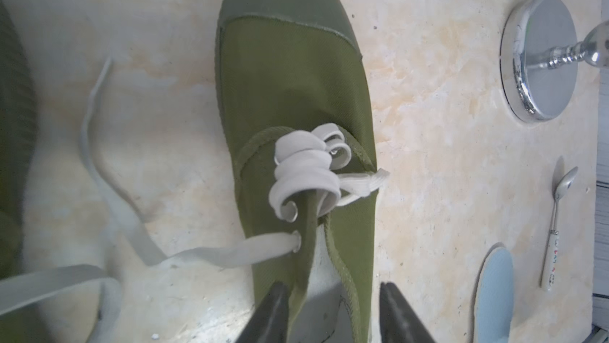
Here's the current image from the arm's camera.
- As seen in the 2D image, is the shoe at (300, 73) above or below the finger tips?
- In the 2D image, the shoe at (300, 73) is above the finger tips.
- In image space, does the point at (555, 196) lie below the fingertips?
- No.
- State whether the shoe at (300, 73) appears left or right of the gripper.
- That's left.
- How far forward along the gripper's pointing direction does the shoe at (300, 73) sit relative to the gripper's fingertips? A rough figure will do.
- Roughly 3 in.
